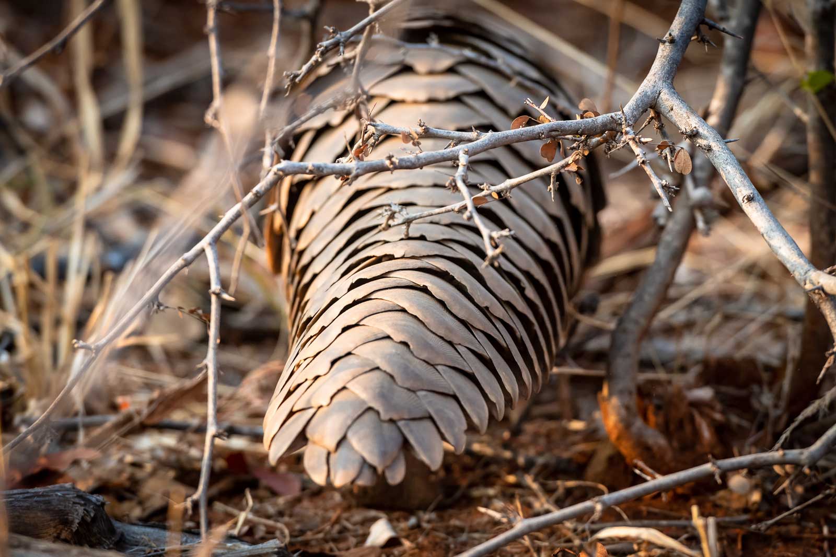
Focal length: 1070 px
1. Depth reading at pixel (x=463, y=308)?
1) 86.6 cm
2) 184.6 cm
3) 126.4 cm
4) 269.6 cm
1) 86.6 cm
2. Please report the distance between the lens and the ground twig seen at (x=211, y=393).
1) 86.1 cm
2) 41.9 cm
1) 86.1 cm
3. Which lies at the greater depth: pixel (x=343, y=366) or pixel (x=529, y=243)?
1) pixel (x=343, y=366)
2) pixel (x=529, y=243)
2) pixel (x=529, y=243)
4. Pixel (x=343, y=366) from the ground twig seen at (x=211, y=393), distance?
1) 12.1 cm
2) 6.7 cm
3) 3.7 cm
1) 12.1 cm
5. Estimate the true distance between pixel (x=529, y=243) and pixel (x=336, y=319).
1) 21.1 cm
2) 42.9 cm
1) 21.1 cm
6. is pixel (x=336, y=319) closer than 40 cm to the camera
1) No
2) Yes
1) No
